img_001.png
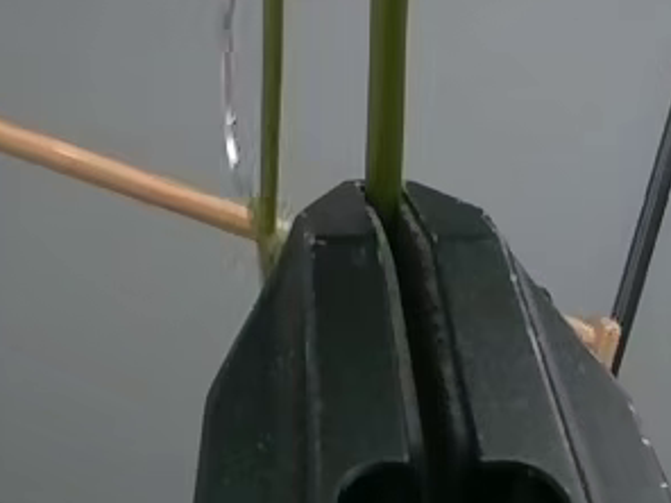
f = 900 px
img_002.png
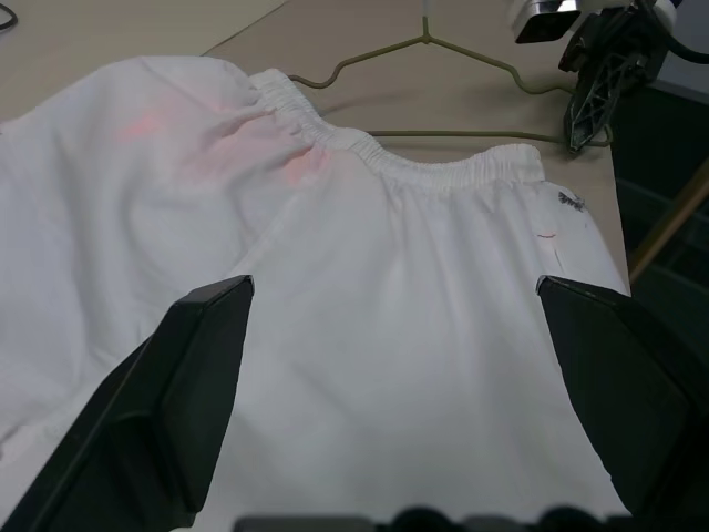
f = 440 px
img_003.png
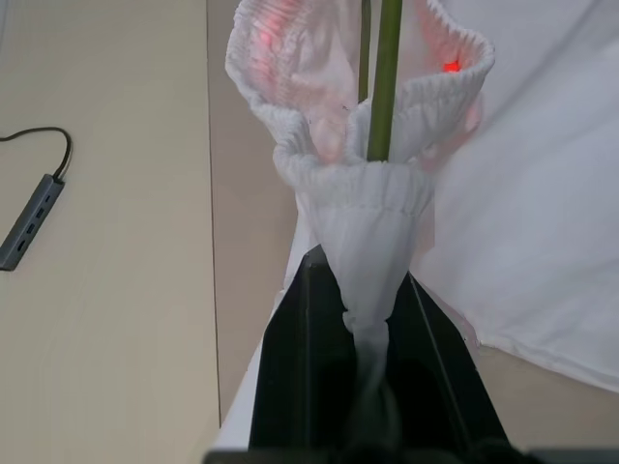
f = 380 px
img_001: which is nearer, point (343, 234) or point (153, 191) point (343, 234)
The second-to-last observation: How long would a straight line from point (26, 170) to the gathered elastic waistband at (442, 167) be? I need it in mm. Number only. 266
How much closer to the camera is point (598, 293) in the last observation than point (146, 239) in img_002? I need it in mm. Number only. 35
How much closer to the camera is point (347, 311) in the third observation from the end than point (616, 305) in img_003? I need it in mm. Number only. 128
